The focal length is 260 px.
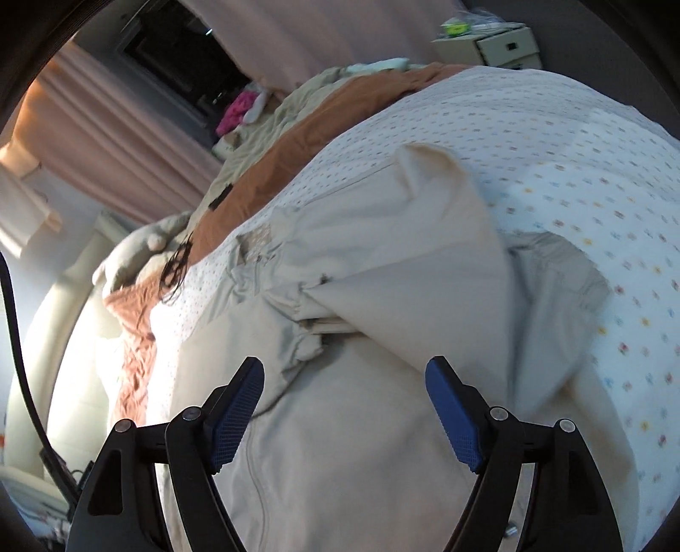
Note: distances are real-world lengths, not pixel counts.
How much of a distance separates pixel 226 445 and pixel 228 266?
0.542 metres

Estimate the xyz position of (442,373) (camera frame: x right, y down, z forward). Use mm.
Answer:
(41, 34, 101)

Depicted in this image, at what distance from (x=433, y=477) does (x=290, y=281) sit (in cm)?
32.8

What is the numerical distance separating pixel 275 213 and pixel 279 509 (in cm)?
51.6

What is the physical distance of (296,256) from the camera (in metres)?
0.422

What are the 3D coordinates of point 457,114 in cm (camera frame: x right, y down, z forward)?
(19.5, -30.5, 33.9)

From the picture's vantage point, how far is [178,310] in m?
0.723

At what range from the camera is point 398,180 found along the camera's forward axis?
347 mm

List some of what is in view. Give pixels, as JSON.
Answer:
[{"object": "sleeve", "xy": [429, 254]}]

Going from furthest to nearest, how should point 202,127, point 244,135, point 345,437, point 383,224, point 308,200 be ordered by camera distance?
point 202,127 → point 244,135 → point 308,200 → point 383,224 → point 345,437

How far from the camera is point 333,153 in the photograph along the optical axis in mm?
538

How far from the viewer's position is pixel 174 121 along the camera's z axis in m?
1.066

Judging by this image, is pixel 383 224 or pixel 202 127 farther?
pixel 202 127

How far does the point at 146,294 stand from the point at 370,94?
1067 millimetres

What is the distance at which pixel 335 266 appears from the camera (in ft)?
1.122

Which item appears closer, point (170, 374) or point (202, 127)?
point (170, 374)

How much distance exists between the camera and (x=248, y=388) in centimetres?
10.0

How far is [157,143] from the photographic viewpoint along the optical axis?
3.418 feet
